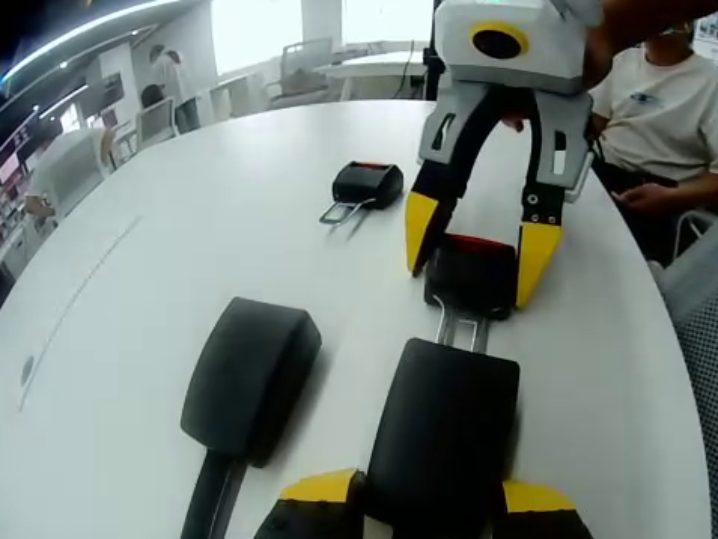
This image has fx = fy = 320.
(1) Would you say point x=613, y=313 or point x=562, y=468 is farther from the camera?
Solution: Point x=613, y=313
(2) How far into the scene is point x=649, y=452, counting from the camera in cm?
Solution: 9 cm
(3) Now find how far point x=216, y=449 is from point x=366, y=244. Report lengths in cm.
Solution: 16 cm
